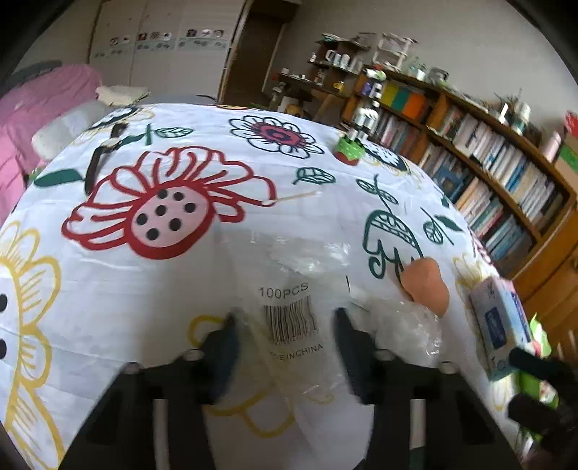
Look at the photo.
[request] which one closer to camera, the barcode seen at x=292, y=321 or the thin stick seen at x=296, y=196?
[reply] the barcode
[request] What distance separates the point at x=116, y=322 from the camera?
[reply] 96 millimeters
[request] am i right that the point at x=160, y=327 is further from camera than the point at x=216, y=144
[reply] no
